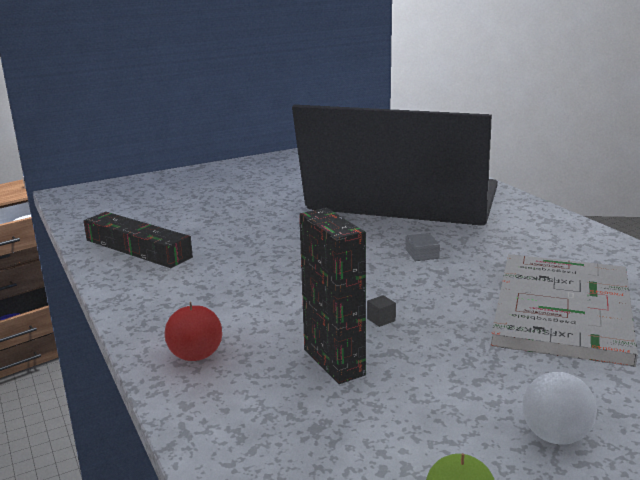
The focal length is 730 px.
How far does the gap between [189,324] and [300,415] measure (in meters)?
0.172

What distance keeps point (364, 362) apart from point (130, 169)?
0.886 m

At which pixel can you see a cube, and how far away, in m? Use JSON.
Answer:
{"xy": [381, 310], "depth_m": 0.930}

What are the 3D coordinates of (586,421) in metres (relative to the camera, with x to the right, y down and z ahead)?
(0.251, 0.171, 0.687)

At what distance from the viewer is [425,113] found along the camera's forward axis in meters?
1.144

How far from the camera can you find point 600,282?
1000 millimetres

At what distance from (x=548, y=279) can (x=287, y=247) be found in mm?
407

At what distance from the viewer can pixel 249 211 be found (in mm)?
1329

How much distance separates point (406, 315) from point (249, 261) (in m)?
0.287

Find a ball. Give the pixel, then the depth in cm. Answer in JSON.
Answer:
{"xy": [559, 408], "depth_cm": 68.5}

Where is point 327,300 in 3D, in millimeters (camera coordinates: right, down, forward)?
(8, 67, 801)

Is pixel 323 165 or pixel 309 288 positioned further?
pixel 323 165

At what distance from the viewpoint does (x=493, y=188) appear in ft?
4.519

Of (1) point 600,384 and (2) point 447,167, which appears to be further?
(2) point 447,167

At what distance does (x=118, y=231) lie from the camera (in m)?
1.158

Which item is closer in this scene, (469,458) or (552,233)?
(469,458)

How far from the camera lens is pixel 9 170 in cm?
401.3

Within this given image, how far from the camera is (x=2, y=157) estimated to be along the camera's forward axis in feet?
13.080

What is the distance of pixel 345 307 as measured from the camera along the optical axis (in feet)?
2.583
